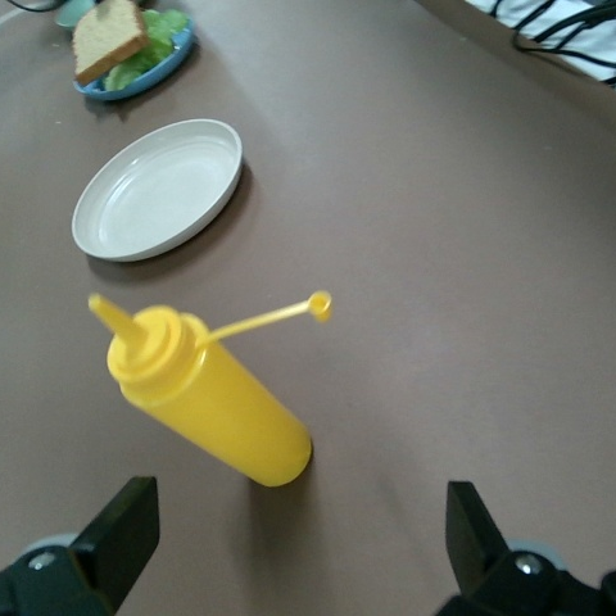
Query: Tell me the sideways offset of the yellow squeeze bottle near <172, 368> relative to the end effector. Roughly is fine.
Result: Left: 6cm
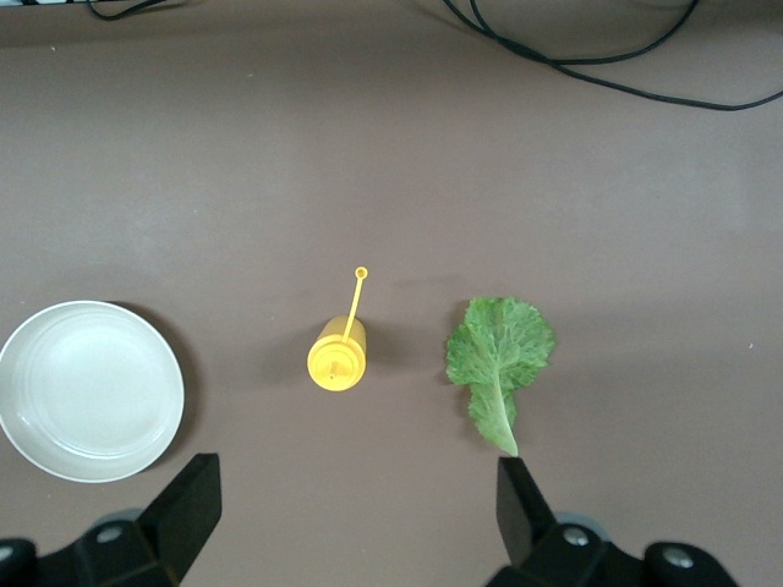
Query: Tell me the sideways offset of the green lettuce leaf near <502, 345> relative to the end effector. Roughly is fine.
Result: Right: 13cm
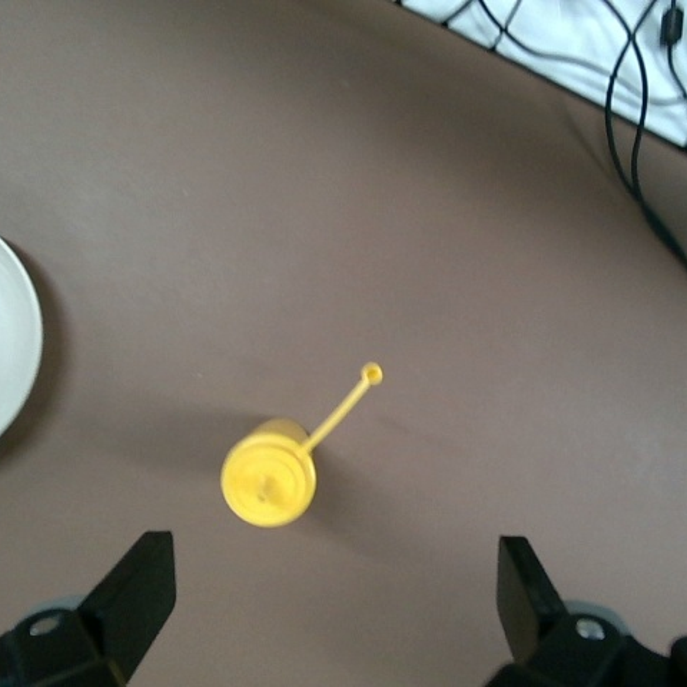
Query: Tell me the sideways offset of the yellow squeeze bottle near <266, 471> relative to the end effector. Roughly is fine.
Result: Left: 4cm
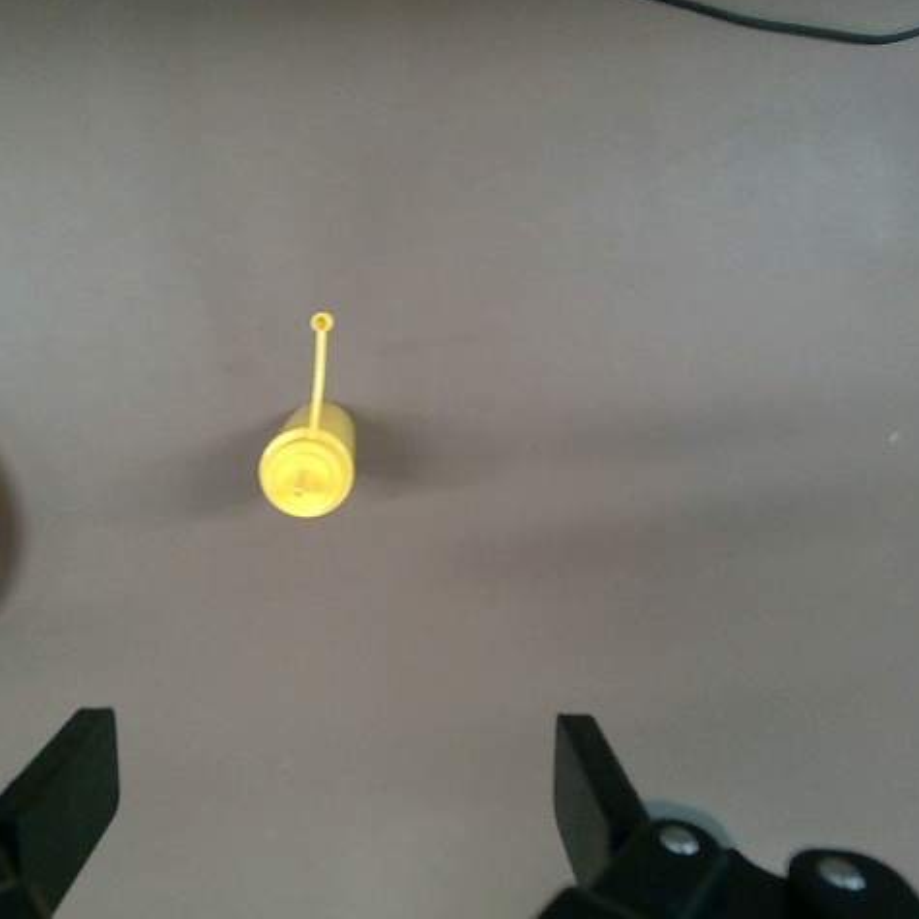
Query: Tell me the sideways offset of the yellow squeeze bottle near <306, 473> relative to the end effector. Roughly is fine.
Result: Left: 3cm
